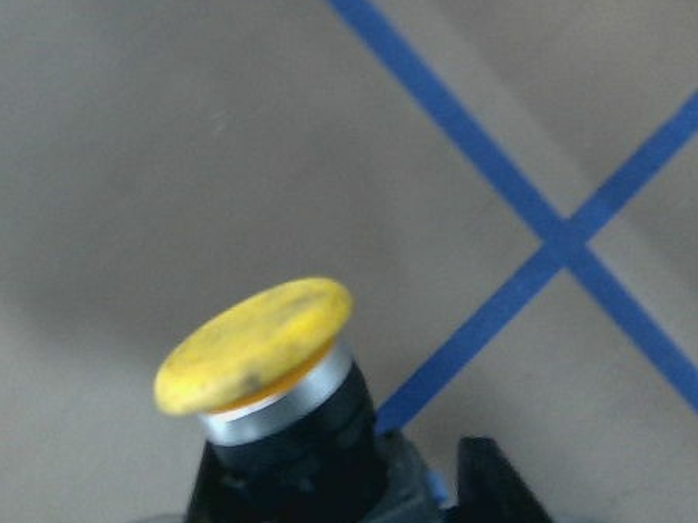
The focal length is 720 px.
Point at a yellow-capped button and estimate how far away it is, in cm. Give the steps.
Pixel: (247, 355)
Edge pixels: (157, 404), (350, 298)
Apparent size = √((350 − 157)² + (404 − 298)²) = 220 px
Actual size ≈ 4.2 cm
Depth = focal length × actual size / apparent size = 720 × 4.2 / 220 = 13.7 cm
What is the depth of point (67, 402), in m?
0.21
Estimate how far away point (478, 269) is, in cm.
22.5
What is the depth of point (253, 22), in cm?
21.5
